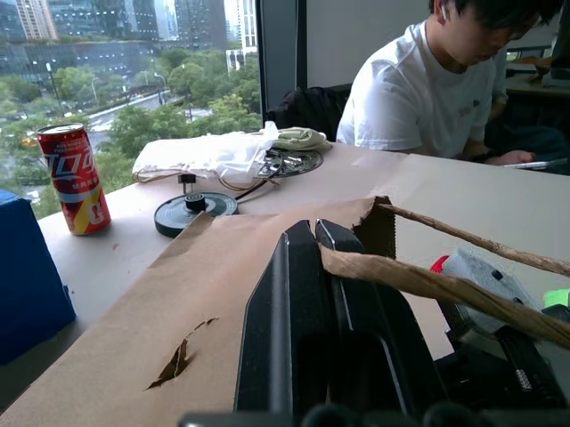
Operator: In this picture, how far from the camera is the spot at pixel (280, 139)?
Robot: ~768 millimeters
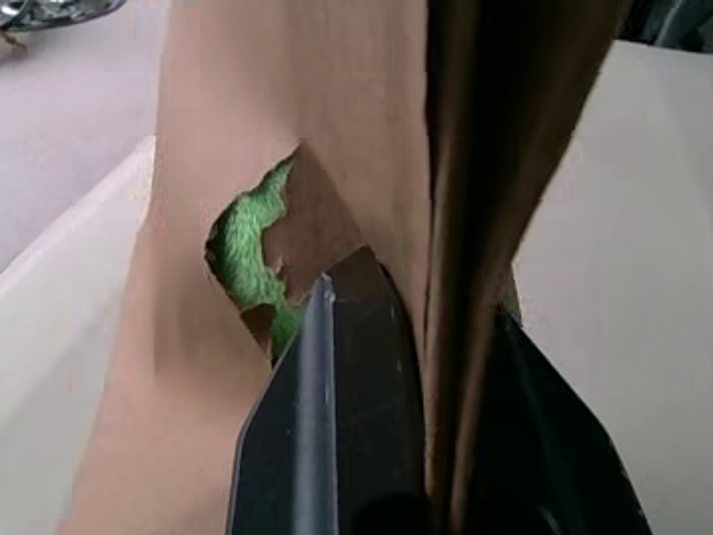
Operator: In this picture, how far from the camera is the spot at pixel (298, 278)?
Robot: ~119 millimeters
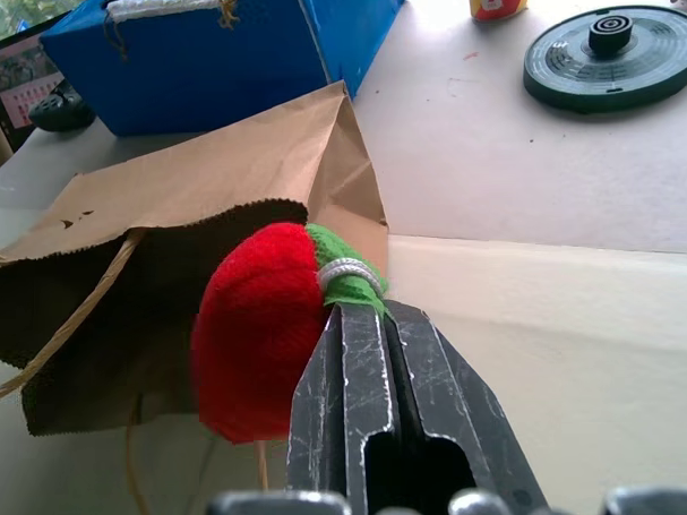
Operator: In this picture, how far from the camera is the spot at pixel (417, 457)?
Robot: ~59 millimeters
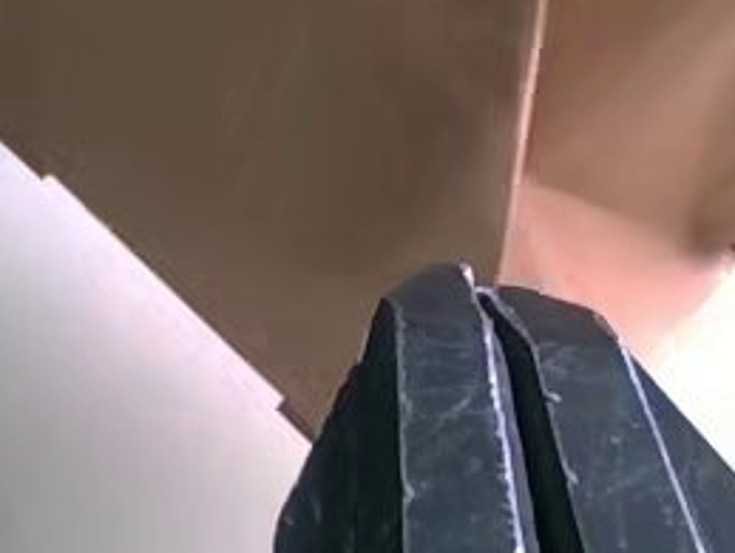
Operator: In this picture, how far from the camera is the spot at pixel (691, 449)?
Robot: ~70 millimeters
